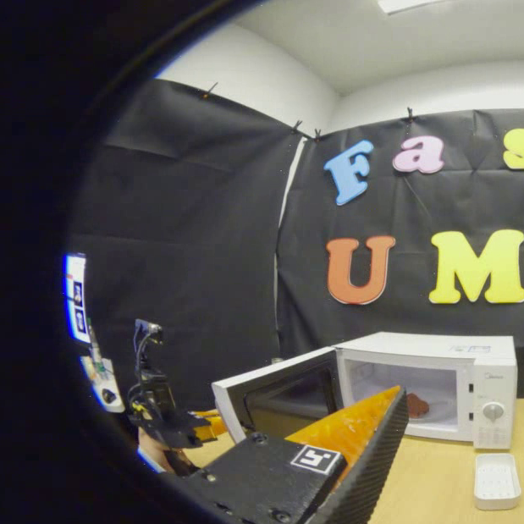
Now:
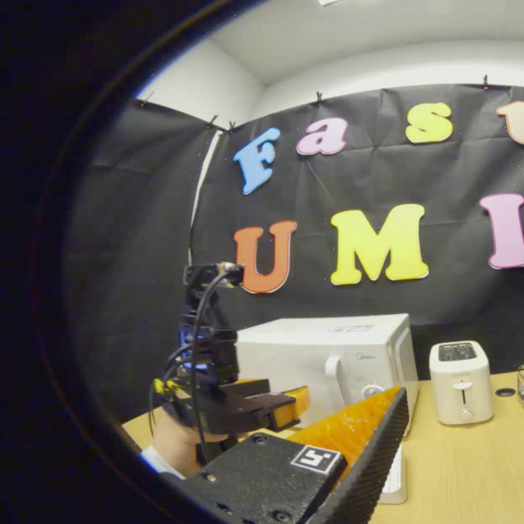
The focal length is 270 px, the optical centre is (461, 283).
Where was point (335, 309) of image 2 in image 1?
[432, 326]
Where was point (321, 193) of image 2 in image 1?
[420, 211]
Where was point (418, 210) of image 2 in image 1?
[518, 236]
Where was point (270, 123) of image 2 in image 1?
[360, 135]
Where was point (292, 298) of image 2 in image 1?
[386, 311]
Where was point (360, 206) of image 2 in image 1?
[460, 227]
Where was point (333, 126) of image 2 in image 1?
[429, 145]
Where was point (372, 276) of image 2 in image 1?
[471, 297]
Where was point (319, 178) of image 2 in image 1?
[418, 196]
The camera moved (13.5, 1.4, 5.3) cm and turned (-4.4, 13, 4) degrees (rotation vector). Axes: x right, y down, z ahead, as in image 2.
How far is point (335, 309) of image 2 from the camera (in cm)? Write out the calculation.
Same point in image 1: (432, 326)
Lens distortion: too large to triangulate
Depth ≈ 90.6 cm
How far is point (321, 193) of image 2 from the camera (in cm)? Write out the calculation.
Same point in image 1: (420, 211)
Lens distortion: too large to triangulate
Depth ≈ 91.0 cm
